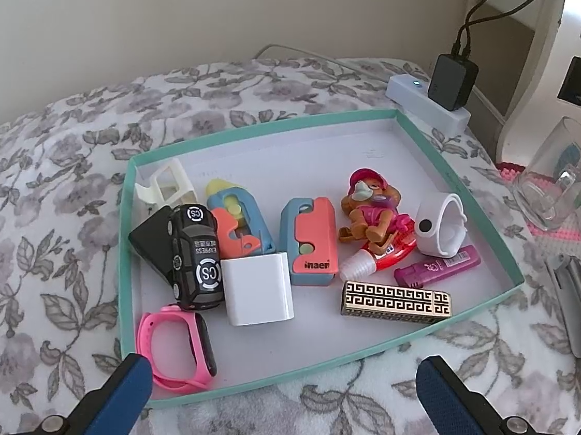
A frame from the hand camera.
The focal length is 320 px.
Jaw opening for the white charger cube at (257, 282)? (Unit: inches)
1.6
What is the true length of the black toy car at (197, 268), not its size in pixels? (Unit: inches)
2.8
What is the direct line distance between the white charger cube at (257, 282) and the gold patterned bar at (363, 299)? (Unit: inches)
2.9
